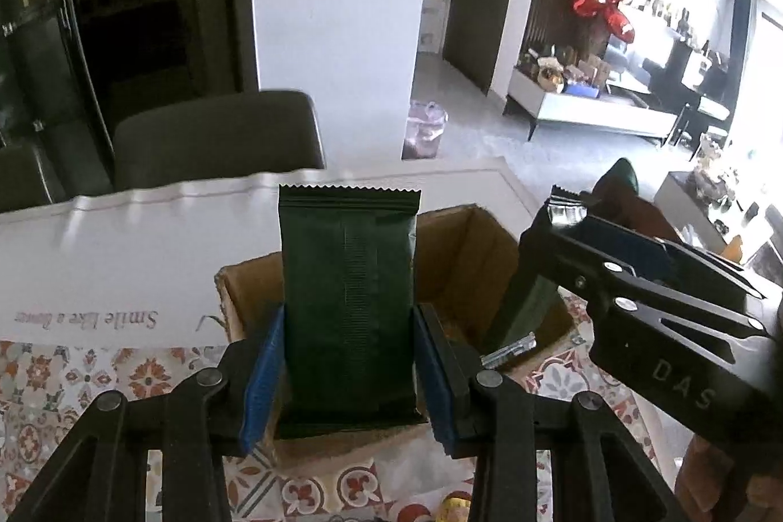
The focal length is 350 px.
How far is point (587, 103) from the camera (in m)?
1.909
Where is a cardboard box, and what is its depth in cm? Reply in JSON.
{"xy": [465, 267], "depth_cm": 34.9}
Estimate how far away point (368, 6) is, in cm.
105.3
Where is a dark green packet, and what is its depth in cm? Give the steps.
Pixel: (347, 240)
Endpoints: (286, 312), (411, 313)
Size in the image = sqrt((411 - 286)^2 + (313 - 312)^2) = 125 px
Real size: about 4.0 cm
Distance = focal length * real size / size in the image = 350 * 4.0 / 125 = 11.2 cm
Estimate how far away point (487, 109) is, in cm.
240.0
